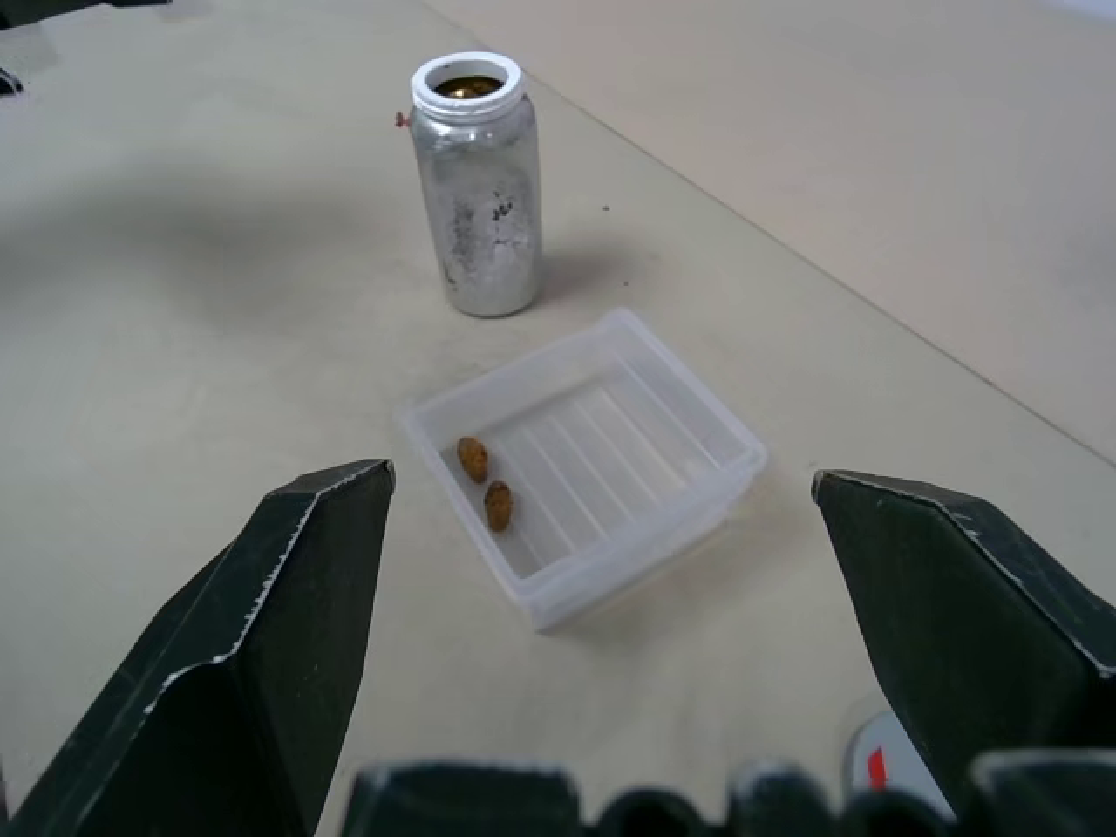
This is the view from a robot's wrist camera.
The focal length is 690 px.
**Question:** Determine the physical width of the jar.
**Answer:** 5.1 cm

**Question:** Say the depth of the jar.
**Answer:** 27.9 cm

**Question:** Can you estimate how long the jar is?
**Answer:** 11.4 cm

